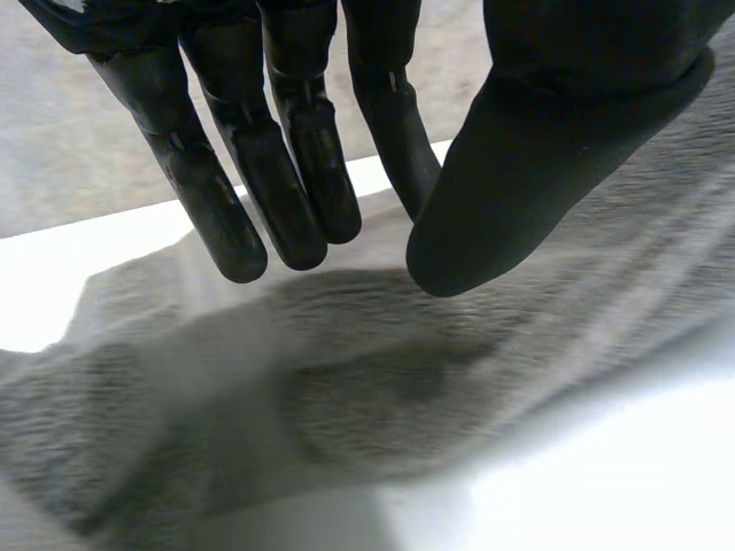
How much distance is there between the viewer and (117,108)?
56.1 centimetres

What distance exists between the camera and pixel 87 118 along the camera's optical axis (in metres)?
0.555

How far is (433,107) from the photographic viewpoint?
694 mm

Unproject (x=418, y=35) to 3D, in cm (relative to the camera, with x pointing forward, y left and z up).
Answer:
(64.6, -7.2, 35.3)

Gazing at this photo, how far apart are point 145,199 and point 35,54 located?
0.195m

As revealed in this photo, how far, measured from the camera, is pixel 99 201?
0.593m

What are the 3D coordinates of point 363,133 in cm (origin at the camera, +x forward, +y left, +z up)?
(67.5, 0.8, 21.9)

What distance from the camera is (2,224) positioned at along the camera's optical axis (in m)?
0.568

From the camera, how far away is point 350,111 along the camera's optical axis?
0.657 metres

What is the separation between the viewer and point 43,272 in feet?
1.389

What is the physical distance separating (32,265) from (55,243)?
0.073m

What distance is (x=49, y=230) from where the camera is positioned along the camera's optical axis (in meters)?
0.575

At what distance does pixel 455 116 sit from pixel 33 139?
578 mm

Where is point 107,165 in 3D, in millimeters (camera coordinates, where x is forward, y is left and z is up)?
(580, 339, 148)

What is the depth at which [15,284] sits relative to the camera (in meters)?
0.405
